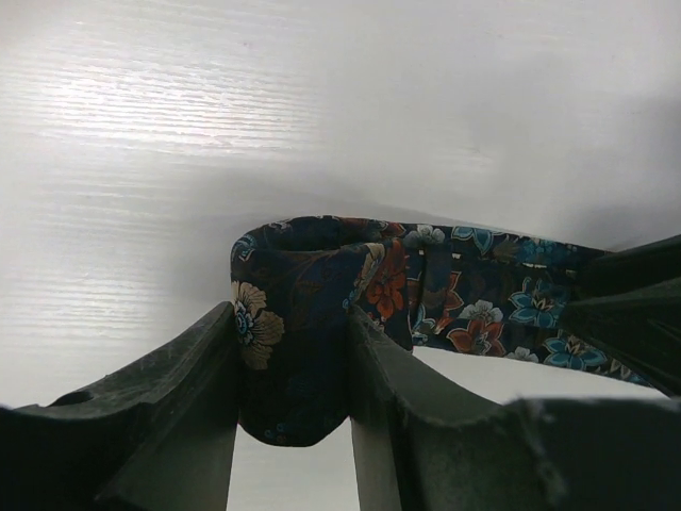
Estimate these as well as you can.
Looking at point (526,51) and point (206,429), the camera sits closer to point (206,429).
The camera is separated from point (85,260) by 200 mm.
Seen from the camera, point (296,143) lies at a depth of 215 mm.
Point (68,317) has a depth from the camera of 202 mm.
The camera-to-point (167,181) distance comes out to 203 mm.
